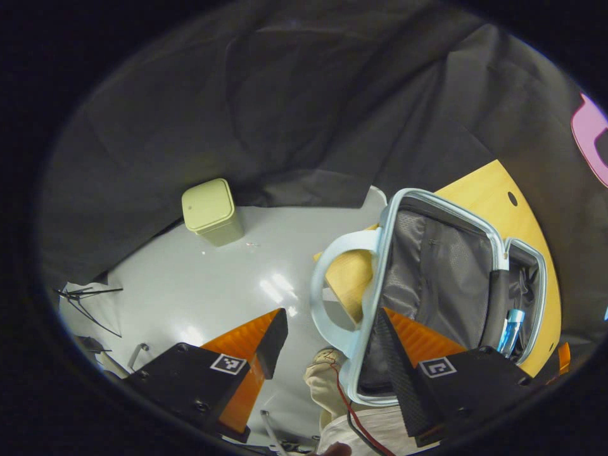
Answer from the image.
The camera sees pixel (279,124) at a depth of 488 mm.
The depth of pixel (254,270) is 900 mm.
From the viewpoint of this photo, pixel (320,240) is 975 mm away.
In this image, pixel (223,303) is behind pixel (293,158) by roughly 153 mm.
The depth of pixel (439,138) is 589 mm.
The z-distance from the camera to pixel (329,122) is 541 mm.
